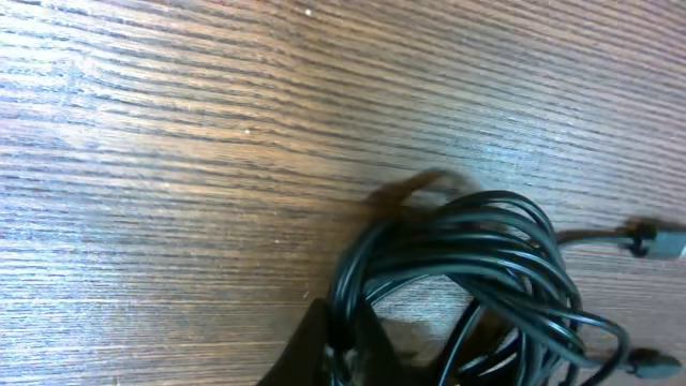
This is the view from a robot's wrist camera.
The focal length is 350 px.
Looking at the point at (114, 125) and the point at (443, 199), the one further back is the point at (443, 199).
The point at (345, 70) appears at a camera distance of 93 mm.
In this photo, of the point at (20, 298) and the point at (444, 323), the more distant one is the point at (444, 323).
